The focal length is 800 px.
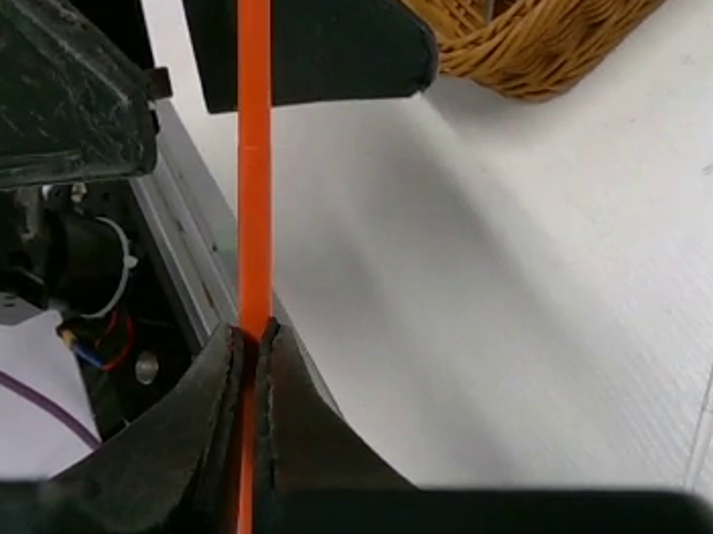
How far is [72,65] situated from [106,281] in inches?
14.98

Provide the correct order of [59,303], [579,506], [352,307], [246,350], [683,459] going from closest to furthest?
[579,506]
[246,350]
[683,459]
[352,307]
[59,303]

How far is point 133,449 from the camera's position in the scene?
8.5 cm

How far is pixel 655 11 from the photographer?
35.1 cm

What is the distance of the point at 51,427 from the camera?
535mm

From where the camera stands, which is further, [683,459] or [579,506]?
[683,459]

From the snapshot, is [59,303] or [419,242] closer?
[419,242]

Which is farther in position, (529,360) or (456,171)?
(456,171)

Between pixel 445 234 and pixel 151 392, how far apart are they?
0.210 m

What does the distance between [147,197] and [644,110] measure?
12.20 inches

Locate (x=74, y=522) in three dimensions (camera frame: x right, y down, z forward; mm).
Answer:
(-14, 12, 37)

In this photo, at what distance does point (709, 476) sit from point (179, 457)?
280 millimetres

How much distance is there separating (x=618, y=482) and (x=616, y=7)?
7.66 inches

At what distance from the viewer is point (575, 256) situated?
35.4cm

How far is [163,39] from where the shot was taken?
541 mm

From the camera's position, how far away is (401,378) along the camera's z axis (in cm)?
39.3

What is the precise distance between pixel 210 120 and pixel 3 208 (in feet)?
0.481

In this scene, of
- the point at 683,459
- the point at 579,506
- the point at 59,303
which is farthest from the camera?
the point at 59,303

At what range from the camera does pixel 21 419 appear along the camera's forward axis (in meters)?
0.557

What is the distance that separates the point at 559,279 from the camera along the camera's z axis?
357 millimetres

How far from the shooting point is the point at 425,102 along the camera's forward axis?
410mm

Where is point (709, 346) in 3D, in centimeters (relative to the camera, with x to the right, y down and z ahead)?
(13.6, 3.1, 31.9)

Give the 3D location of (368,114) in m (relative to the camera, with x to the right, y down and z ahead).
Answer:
(0.006, -0.082, 0.431)
